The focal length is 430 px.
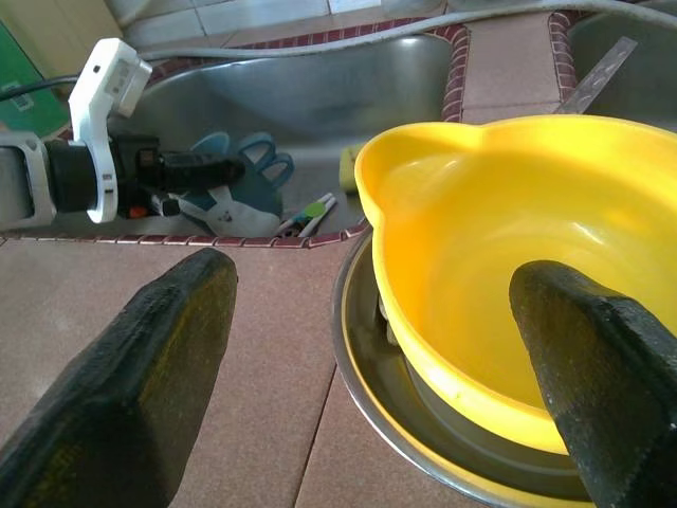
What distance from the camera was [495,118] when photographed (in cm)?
28.0

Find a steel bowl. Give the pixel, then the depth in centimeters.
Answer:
[364, 370], 14.5 centimeters

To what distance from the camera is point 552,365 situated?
8.4cm

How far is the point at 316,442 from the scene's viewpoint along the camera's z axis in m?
0.158

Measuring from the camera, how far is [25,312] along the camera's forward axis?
256mm

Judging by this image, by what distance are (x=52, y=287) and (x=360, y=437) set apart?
0.222 meters

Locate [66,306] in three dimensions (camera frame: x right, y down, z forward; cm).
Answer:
(-16.0, 3.4, 25.1)

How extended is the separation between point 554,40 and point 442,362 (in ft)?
1.106

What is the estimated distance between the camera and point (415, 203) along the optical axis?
166 mm

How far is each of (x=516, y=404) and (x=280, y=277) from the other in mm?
148

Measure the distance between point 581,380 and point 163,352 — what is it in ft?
0.228

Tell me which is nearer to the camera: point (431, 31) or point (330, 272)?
point (330, 272)

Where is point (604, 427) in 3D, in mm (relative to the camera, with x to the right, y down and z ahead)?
(43, 29, 68)

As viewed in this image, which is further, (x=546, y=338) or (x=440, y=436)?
(x=440, y=436)

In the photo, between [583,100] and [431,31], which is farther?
[431,31]

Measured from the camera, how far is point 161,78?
536mm

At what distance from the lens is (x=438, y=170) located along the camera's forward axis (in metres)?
0.171

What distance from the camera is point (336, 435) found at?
15.8cm
